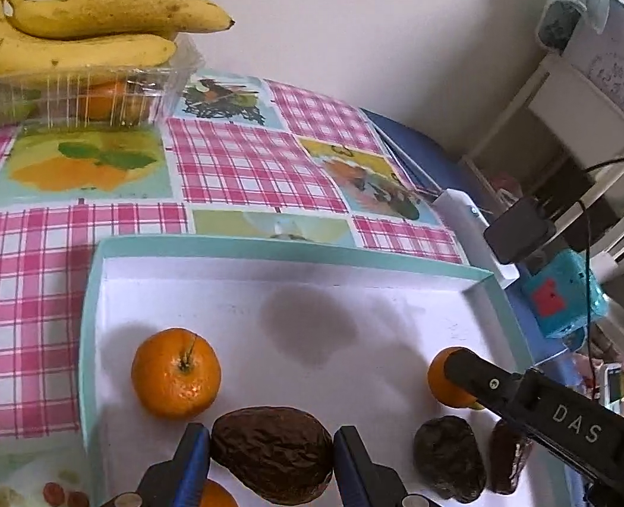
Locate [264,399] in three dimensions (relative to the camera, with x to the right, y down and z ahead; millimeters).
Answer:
(-21, 67, 157)

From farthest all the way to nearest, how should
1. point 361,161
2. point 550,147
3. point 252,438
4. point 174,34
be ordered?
point 550,147 > point 361,161 > point 174,34 > point 252,438

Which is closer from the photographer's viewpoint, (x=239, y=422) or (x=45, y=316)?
(x=239, y=422)

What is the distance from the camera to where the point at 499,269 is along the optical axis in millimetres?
326

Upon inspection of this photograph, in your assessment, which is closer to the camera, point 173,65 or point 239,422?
point 239,422

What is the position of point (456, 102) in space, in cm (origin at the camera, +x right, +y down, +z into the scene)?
(23.9, -25.9, 53.7)

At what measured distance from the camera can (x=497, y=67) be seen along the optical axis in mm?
497

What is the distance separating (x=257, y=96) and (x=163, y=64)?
0.460 ft

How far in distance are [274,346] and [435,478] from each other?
11.0 centimetres

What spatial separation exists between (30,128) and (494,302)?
15.33 inches

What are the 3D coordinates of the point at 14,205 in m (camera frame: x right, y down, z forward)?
(-0.162, -0.038, 0.155)

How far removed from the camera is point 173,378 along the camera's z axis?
117mm

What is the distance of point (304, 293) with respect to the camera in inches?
8.22

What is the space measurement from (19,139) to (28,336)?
0.160 metres

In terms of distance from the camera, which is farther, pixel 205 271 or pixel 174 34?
pixel 174 34

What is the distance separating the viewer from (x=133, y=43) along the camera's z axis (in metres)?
0.213

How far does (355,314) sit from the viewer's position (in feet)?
0.712

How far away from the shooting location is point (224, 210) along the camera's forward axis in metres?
0.219

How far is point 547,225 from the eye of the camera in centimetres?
28.9

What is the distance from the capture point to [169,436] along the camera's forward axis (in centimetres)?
12.6

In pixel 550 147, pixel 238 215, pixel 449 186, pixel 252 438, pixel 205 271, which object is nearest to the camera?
pixel 252 438

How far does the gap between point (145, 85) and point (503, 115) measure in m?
0.558

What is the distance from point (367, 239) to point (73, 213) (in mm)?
197
